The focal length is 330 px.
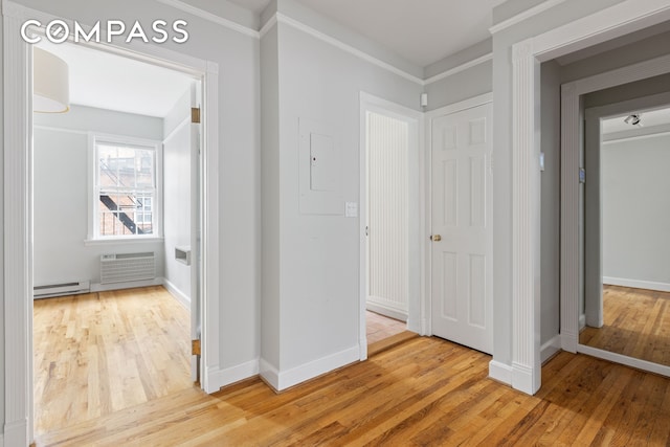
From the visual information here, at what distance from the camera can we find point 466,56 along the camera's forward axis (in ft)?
10.0

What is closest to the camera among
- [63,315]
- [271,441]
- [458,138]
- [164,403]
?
[271,441]

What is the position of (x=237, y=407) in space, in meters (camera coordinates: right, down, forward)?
(-0.64, 1.20, 2.13)

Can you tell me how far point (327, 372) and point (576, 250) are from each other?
241 centimetres

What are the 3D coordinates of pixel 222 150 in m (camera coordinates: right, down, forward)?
(-0.81, -0.53, 2.36)

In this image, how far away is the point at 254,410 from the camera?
2094 millimetres

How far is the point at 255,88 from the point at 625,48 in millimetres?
3025

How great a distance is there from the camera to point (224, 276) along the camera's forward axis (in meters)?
2.38

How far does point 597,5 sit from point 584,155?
1.60m

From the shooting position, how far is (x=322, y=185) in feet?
8.48

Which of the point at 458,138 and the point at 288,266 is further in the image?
the point at 458,138

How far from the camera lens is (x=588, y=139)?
3.15m

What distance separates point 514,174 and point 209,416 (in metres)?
2.60

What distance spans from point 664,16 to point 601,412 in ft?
7.67

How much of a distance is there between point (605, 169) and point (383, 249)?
369cm

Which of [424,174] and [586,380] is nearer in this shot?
[586,380]

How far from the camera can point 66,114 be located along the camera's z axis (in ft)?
16.9

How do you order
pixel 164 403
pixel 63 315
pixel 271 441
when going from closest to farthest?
pixel 271 441 < pixel 164 403 < pixel 63 315

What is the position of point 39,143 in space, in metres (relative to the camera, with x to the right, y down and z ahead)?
(-4.46, -1.20, 4.95)

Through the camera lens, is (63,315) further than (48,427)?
Yes

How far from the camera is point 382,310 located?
4.11 meters

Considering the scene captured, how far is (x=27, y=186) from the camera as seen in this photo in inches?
69.1

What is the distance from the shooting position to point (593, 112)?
3123 millimetres
